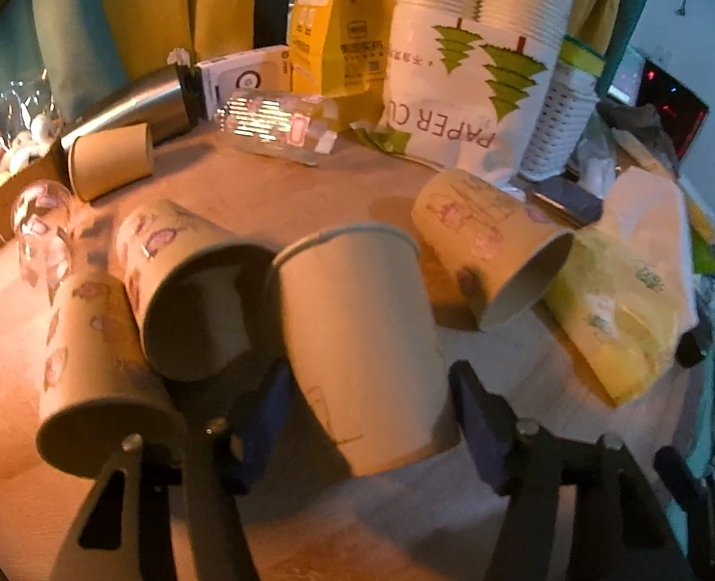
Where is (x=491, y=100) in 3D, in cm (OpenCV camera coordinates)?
(10.3, -14.8, 19.2)

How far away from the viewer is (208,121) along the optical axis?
0.31m

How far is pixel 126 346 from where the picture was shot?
0.10 metres

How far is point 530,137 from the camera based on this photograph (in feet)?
0.72

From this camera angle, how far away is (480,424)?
81 millimetres

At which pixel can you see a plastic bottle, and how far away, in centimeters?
(277, 125), 21.7 centimeters

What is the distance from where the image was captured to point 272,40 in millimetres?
319

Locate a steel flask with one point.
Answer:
(131, 105)

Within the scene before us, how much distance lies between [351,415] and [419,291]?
51 millimetres

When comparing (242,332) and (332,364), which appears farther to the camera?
(242,332)

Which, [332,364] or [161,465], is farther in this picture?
[332,364]

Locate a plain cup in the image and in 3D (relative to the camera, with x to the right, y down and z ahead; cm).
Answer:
(362, 336), at (0.2, 1.5, 9.8)

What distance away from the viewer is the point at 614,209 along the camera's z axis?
147mm

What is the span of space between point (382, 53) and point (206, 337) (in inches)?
11.63

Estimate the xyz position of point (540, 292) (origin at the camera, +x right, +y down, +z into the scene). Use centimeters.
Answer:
(11.6, 0.1, 17.3)

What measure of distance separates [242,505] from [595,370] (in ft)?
0.71

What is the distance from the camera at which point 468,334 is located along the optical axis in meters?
0.17

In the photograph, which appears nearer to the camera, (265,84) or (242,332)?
(242,332)

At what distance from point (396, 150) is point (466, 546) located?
30.3cm

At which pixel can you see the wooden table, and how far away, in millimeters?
[322, 543], 101 millimeters

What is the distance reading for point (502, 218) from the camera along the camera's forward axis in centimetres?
13.8
